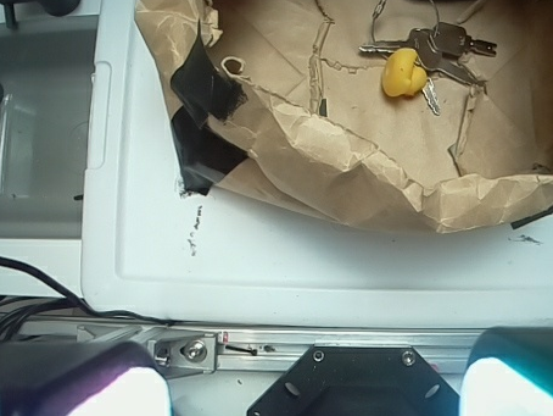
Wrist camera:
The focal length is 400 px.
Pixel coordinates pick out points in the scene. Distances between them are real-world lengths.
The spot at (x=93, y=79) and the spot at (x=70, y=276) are 147mm apart.
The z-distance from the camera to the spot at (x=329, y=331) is 274mm.
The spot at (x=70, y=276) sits 295mm from the camera.
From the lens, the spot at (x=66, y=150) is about 308mm away.
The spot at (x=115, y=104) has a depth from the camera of 301mm.
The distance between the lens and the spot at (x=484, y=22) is 289mm.
